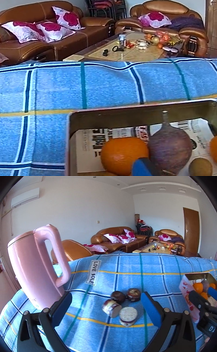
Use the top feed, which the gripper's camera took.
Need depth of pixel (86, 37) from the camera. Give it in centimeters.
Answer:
257.3 cm
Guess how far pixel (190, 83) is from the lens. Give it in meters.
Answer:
0.298 m
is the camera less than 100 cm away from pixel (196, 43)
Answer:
No
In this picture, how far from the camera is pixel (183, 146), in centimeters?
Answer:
17.6 cm
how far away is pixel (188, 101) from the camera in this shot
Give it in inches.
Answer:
9.5 in
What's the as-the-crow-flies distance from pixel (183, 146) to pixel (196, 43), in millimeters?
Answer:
3045 mm
